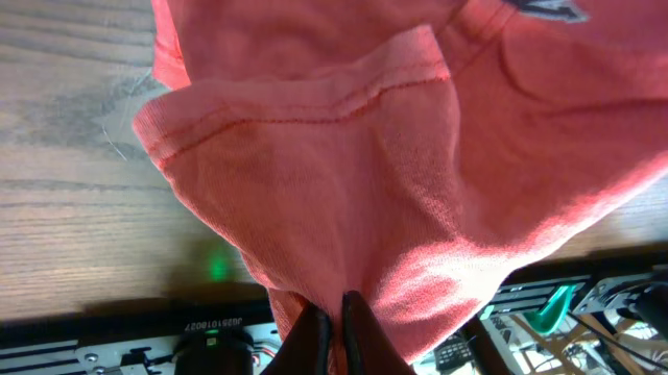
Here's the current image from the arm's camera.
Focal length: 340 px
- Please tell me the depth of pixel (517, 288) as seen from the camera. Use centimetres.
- approximately 35.7 cm
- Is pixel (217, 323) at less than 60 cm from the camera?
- yes
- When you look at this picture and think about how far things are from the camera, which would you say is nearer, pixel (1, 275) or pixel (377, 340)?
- pixel (377, 340)
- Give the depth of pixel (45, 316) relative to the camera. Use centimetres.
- approximately 26.5 cm
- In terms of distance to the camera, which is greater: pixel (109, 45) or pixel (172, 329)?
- pixel (172, 329)
